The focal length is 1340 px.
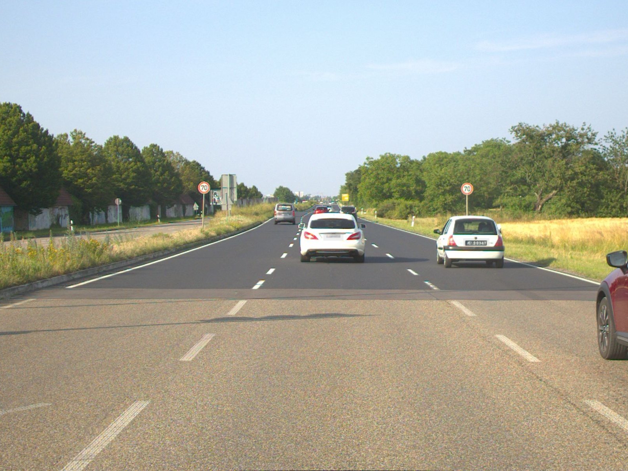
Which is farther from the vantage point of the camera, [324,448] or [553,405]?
[553,405]

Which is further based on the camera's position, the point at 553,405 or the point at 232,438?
the point at 553,405

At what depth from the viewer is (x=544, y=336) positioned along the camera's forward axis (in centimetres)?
1689

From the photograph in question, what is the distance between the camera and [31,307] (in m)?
21.0

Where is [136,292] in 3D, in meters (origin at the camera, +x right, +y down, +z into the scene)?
(-3.25, 1.04, 24.68)

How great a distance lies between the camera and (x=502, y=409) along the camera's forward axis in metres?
10.6

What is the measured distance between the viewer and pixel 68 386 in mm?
11726

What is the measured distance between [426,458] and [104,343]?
25.3 ft

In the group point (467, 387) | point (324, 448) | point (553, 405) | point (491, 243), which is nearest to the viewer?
point (324, 448)

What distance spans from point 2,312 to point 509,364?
9075 millimetres

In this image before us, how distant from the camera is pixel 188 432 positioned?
9.43 meters

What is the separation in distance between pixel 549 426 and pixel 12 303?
542 inches

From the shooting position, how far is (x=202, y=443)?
8.99m

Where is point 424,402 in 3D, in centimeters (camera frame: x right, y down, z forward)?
(89, 135, 1091)

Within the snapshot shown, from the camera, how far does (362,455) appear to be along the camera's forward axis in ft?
28.1

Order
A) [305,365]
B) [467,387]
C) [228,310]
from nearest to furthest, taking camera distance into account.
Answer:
[467,387] < [305,365] < [228,310]

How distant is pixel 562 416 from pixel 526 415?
0.27 meters

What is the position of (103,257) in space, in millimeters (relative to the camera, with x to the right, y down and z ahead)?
(-5187, 545, 33136)

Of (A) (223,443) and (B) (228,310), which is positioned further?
(B) (228,310)

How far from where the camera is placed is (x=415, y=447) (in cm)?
890

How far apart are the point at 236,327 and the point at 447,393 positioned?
6.63m

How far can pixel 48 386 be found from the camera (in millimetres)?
11679

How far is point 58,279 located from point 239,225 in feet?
164
